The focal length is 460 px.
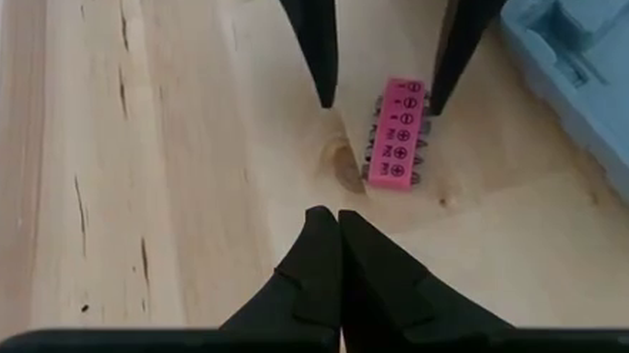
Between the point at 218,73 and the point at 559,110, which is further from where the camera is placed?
the point at 218,73

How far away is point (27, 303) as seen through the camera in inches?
7.97

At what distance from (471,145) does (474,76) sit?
0.117 feet

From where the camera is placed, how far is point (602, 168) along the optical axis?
0.622 feet

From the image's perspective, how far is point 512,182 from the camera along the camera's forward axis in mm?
192

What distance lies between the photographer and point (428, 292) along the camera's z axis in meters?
0.068

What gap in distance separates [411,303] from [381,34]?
0.612 ft

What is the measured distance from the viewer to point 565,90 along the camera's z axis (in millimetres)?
179

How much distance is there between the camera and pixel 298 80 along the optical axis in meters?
0.224

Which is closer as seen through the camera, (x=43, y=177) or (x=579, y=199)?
(x=579, y=199)

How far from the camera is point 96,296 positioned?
19.9cm

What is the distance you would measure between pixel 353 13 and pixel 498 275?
0.143 m

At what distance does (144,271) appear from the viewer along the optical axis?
0.200 m

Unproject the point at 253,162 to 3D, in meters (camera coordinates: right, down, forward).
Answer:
(-0.028, -0.006, 0.212)

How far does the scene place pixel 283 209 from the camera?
0.661 ft

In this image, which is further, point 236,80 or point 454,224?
point 236,80

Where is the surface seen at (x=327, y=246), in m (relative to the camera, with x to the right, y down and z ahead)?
(0.002, 0.012, 0.083)

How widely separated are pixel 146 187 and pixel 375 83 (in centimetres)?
11.9

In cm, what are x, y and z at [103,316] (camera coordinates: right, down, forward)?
(-9.0, 5.9, 19.6)

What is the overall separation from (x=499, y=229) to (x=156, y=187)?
0.151 meters

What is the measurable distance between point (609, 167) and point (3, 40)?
12.54 inches
